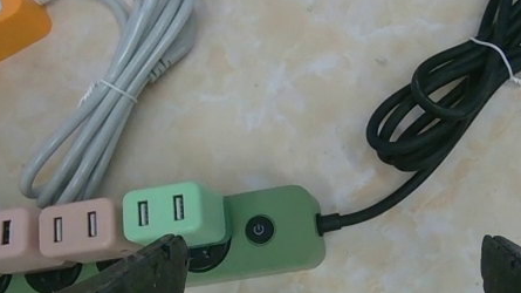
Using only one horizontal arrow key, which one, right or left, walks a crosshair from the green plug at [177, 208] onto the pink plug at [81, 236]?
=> left
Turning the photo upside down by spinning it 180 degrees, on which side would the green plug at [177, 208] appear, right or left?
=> right
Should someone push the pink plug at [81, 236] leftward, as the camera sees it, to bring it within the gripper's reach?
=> no
